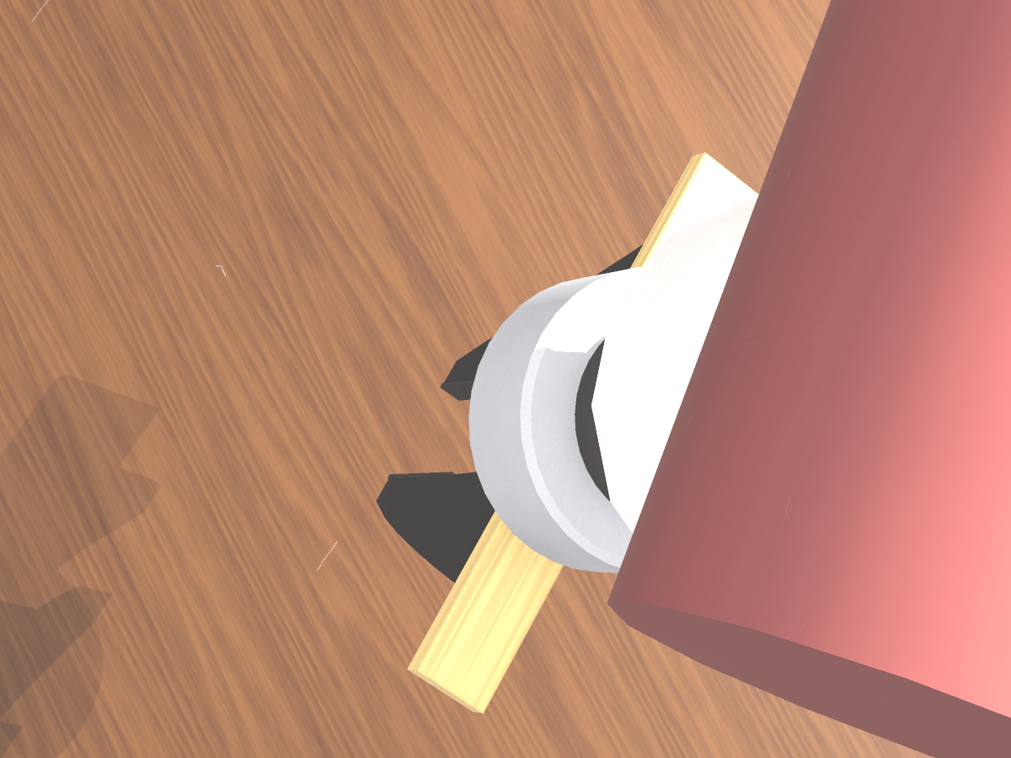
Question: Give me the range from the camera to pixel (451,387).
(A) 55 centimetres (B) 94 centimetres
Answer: A

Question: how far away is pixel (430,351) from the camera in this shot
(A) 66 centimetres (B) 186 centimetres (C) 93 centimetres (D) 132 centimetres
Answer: A

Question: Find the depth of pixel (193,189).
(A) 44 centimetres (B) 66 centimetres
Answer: B

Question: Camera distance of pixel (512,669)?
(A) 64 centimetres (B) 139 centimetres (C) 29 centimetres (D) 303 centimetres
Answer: A

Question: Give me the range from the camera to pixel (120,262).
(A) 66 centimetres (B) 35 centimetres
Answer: A

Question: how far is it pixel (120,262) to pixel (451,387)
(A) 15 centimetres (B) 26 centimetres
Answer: A

